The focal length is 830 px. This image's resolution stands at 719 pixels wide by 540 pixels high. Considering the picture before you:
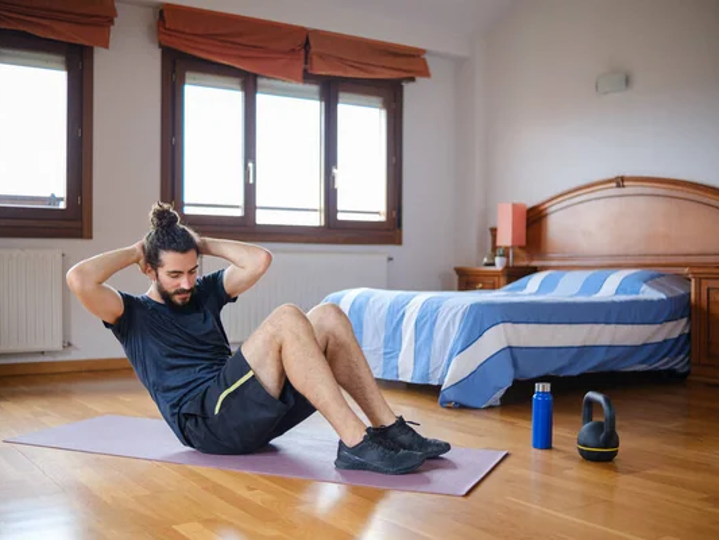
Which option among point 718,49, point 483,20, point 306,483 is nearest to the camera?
point 306,483

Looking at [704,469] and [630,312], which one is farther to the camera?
[630,312]

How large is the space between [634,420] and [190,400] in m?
1.89

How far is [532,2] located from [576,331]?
312 centimetres

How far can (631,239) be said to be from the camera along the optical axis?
5.32 meters

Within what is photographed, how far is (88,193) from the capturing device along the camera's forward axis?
5.09 metres

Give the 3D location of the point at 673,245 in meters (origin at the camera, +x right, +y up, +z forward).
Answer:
(1.90, 0.15, 5.05)

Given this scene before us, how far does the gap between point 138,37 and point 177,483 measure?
3.69 meters

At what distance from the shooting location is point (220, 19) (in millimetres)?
5397

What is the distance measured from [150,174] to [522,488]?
3691mm

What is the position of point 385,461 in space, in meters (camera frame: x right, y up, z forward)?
(0.07, -0.55, 2.38)

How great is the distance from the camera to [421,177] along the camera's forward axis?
656 centimetres

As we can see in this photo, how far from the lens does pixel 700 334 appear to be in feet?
14.9

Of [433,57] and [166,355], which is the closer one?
[166,355]

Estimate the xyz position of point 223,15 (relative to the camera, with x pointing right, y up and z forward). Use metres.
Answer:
(-0.89, 1.66, 5.42)

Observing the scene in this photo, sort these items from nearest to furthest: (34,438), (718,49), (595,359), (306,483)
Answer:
(306,483)
(34,438)
(595,359)
(718,49)

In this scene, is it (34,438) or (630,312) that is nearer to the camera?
(34,438)

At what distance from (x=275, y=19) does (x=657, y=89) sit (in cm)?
254

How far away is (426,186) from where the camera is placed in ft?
21.6

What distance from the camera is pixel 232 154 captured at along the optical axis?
569cm

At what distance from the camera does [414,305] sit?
408 centimetres

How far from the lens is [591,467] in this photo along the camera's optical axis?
2586 millimetres

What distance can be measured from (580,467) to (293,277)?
3.41m
